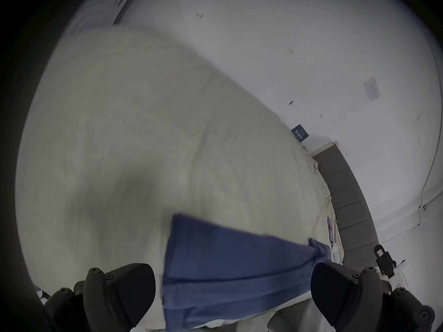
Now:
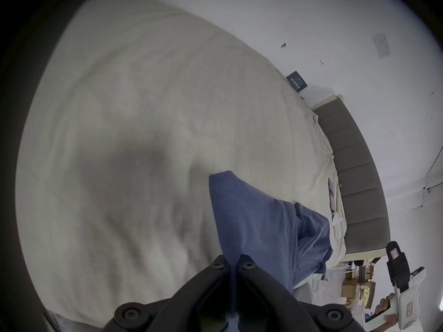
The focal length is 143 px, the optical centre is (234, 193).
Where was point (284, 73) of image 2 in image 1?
[290, 127]
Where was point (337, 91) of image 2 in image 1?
[333, 137]
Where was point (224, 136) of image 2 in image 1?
[274, 199]
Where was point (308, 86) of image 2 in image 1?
[309, 136]
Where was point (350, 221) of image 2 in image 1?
[346, 248]
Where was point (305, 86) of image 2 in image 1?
[307, 136]
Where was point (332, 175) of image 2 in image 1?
[330, 213]
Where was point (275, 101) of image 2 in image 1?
[291, 161]
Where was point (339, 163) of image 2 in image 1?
[335, 202]
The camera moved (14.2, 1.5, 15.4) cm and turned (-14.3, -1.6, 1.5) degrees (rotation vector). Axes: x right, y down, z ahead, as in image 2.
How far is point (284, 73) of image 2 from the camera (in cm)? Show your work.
In image 1: (290, 127)
Lens distortion: too large to triangulate
Estimated depth ≈ 77.8 cm
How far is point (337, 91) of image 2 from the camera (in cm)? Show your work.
In image 1: (333, 137)
Lens distortion: too large to triangulate
Estimated depth ≈ 79.4 cm
